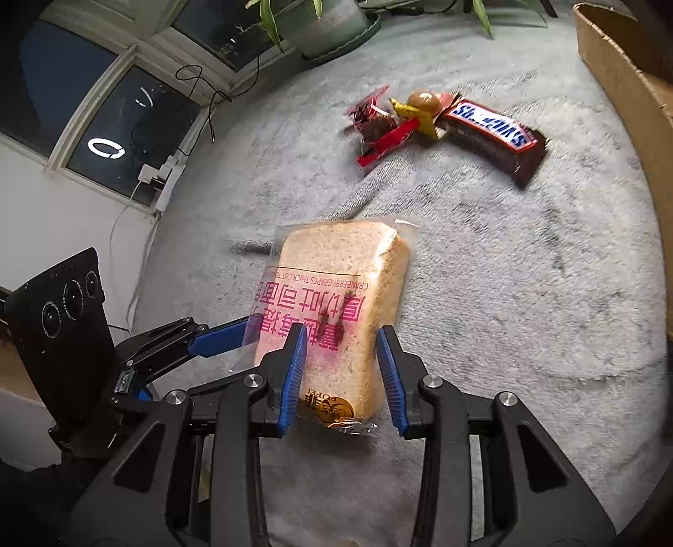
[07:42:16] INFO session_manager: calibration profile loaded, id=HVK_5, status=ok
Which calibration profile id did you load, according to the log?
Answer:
HVK_5
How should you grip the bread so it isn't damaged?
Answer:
Gently, without squashing it
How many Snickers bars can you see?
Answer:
One
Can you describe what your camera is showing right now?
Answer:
A clear packet of sliced bread with pink printing lies on a grey, fuzzy cloth between my gripper's blue-padded fingers. Behind it are a Snickers bar and some small red and yellow wrapped items, with a potted plant further back. There are dark windows and a white plug with cables on the left, and the edge of a cardboard box on the right.
With the bread seen at (337, 286) as zero, what's the depth of the charger seen at (160, 177)?
Answer:
By about 38.0 cm.
